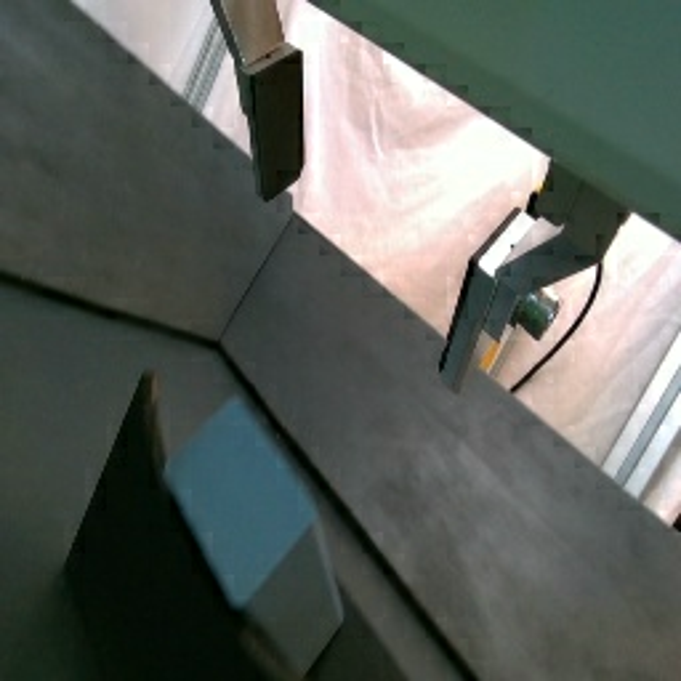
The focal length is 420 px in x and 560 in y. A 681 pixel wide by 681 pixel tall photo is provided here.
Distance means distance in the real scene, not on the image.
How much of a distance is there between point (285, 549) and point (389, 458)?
0.884ft

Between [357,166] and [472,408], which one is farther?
[357,166]

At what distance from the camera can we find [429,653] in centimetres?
29.4

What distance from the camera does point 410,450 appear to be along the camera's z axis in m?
0.391

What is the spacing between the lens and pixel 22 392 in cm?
23.6

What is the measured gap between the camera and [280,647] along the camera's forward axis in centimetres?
15.8

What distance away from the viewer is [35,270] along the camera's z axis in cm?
31.9

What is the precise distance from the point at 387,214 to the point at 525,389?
29.1 centimetres

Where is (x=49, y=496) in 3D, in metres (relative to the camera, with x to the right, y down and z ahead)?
(-0.135, 0.055, 0.197)

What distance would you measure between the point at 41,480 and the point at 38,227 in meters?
0.192

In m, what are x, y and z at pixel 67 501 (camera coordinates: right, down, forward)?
(-0.129, 0.058, 0.201)

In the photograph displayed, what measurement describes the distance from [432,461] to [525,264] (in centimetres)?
30.5

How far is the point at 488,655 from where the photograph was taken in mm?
297

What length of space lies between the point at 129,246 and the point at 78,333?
9.3 centimetres

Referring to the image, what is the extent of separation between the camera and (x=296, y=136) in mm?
149

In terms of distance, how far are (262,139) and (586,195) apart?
0.100 metres

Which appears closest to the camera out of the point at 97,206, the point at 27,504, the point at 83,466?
the point at 27,504

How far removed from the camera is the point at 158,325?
1.341 feet

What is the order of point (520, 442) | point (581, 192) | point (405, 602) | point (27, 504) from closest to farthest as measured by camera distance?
point (581, 192)
point (27, 504)
point (405, 602)
point (520, 442)

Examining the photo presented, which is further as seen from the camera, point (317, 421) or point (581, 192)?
point (317, 421)

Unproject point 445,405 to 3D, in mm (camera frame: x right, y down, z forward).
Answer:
(114, 47, 420)

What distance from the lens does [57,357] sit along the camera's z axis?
11.06 inches

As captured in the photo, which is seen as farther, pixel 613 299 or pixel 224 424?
pixel 613 299
